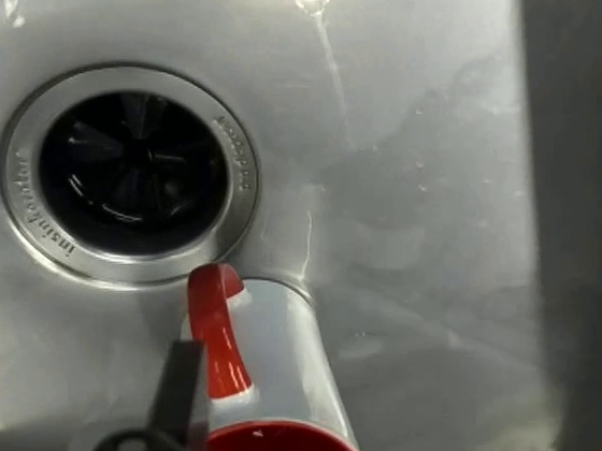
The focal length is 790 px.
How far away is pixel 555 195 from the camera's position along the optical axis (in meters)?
0.388

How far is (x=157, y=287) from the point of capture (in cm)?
39.7

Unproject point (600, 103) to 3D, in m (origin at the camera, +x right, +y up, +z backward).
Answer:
(0.134, 0.054, -0.362)

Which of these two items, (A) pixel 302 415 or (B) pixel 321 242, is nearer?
(A) pixel 302 415

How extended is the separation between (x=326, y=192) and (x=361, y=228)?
2.8 cm

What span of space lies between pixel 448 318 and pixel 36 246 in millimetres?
217

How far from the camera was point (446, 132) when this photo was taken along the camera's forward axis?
0.363 meters

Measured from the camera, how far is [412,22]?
0.333m

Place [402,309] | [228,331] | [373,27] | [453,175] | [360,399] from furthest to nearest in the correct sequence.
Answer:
[360,399], [402,309], [453,175], [373,27], [228,331]

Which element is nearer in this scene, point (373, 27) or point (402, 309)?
point (373, 27)

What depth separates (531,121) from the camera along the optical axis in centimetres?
36.4

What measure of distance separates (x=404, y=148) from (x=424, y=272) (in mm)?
74

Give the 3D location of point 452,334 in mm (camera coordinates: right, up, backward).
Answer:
(83, -60, -433)

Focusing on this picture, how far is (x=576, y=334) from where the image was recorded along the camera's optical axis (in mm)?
441

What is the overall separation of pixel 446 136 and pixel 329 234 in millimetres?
73

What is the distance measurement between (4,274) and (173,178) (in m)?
0.096

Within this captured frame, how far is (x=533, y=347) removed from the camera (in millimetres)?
445

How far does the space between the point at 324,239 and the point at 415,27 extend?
112 millimetres

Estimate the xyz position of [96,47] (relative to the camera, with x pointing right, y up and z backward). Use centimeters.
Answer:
(-8.4, 7.3, -32.6)

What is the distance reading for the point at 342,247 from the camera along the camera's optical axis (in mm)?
394

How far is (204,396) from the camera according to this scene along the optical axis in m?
0.147

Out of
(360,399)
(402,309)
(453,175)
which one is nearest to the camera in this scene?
(453,175)

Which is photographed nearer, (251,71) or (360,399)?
(251,71)
